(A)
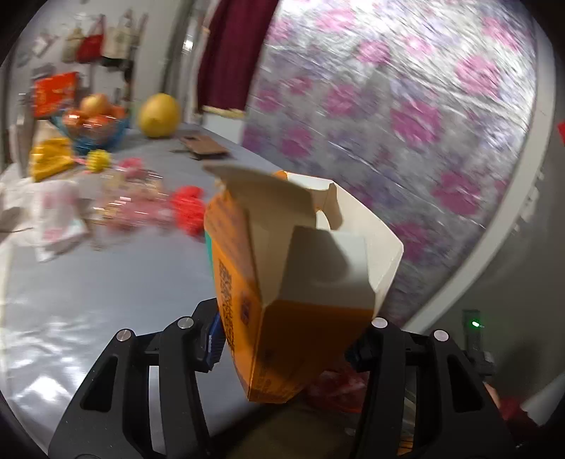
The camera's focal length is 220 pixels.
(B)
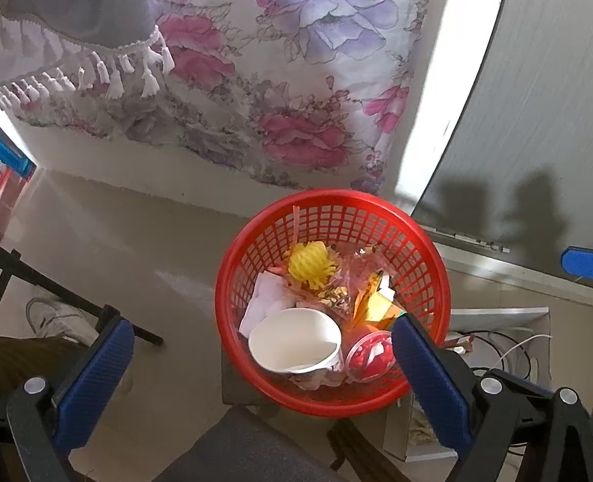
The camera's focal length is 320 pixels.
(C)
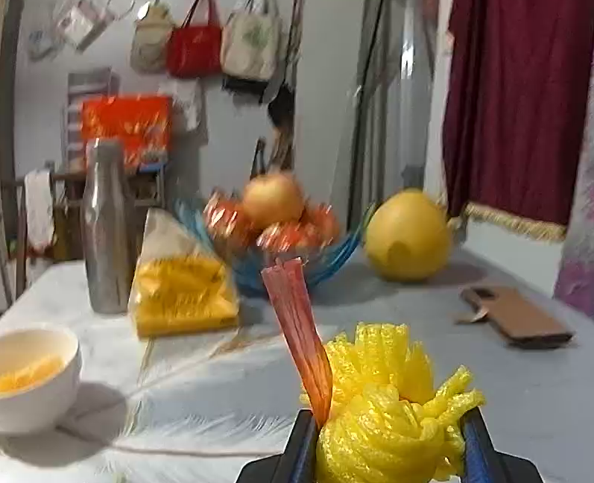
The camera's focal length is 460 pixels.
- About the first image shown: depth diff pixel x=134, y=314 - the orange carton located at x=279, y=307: 10.0 centimeters.
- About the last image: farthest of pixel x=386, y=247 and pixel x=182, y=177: Pixel x=182, y=177.
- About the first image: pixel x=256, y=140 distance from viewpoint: 73.4 centimeters.
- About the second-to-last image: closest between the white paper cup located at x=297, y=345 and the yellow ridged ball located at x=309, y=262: The white paper cup.
